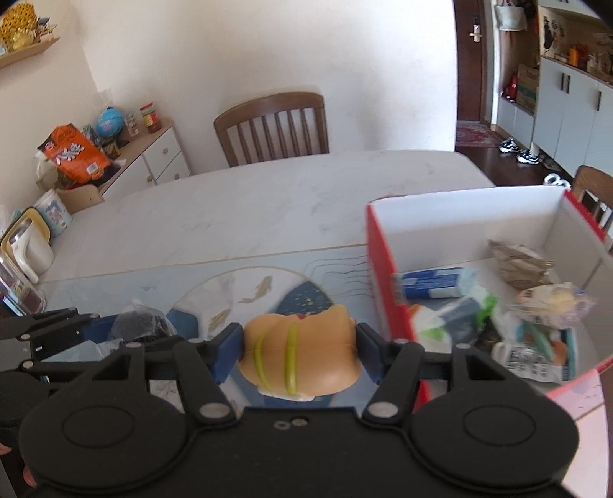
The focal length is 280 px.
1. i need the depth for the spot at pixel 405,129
1105 millimetres.
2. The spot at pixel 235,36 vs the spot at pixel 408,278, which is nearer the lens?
The spot at pixel 408,278.
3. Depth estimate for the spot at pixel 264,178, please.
556 millimetres.
